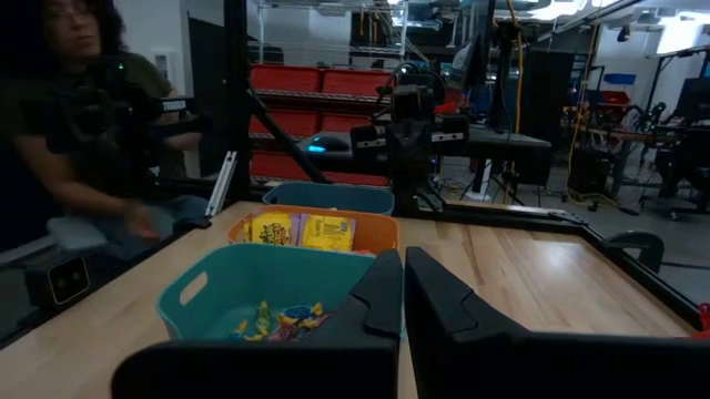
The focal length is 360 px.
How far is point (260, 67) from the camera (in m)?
2.73
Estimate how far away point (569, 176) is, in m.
4.53
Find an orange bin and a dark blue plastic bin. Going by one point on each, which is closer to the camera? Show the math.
Orange bin: at (375, 239), depth ≈ 51.0 cm
Dark blue plastic bin: at (366, 200), depth ≈ 65.1 cm
Depths: 51.0 < 65.1
Answer: orange bin
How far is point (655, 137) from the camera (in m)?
3.85
